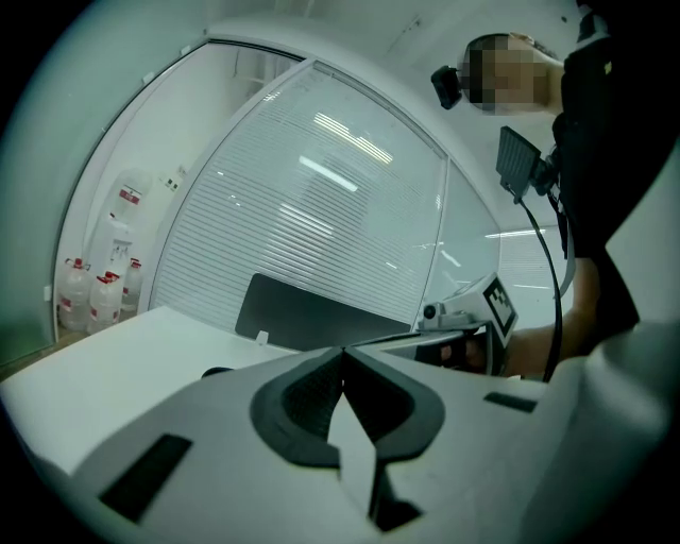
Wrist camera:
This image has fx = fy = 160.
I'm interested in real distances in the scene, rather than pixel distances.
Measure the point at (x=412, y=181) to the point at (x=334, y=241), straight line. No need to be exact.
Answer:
0.66 m.
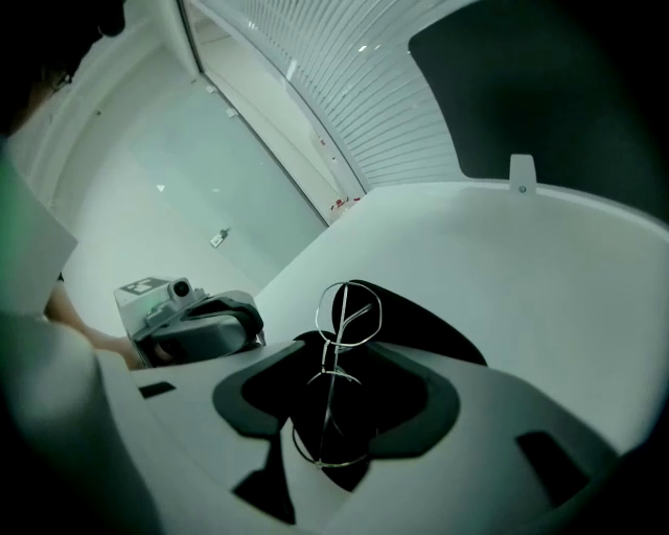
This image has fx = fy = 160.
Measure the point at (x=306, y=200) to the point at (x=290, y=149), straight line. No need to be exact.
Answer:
0.57 m.
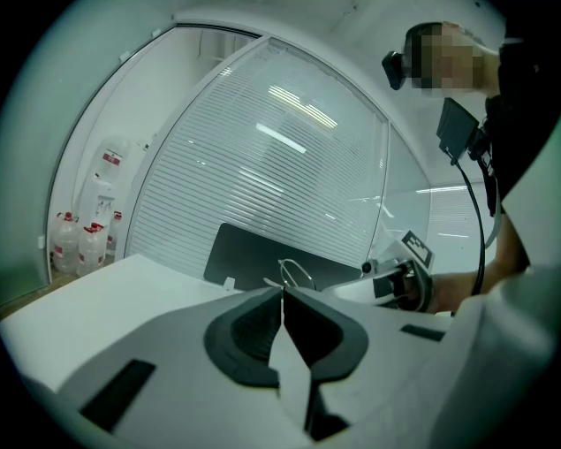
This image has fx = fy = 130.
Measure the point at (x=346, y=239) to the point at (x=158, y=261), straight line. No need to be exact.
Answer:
0.89 m.
